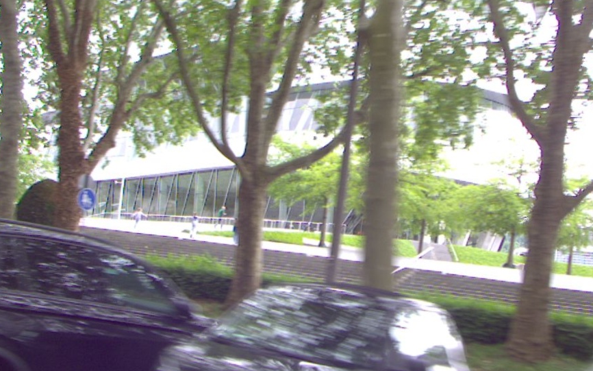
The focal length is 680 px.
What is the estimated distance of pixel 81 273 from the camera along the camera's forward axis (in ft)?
16.9

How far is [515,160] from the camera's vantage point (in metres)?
38.0

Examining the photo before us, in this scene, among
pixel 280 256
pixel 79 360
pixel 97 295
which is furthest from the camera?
pixel 280 256

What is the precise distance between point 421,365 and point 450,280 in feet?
75.2

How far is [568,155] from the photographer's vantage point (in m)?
13.4

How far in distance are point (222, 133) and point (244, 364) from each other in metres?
12.1

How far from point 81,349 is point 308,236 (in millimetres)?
47266

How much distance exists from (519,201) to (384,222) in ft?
112

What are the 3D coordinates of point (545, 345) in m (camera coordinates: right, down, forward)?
(4.94, 3.03, 13.05)

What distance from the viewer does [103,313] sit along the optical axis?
5.13 metres

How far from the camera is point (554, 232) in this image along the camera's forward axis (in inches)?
515

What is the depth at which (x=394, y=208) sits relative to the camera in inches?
296

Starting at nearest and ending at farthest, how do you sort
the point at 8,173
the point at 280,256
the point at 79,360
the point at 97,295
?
the point at 79,360
the point at 97,295
the point at 8,173
the point at 280,256

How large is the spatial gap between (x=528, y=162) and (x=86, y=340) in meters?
40.5

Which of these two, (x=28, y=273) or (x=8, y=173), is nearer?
(x=28, y=273)

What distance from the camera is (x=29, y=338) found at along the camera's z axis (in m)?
4.50

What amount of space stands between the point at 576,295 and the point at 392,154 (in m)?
19.0

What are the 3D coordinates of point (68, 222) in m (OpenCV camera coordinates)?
(-6.98, 1.10, 20.87)

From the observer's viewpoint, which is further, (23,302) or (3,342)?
(23,302)

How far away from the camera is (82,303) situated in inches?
196

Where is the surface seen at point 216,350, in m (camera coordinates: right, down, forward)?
(-0.53, 1.05, 4.42)

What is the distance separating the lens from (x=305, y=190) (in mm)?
44342

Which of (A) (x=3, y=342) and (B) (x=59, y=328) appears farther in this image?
(B) (x=59, y=328)
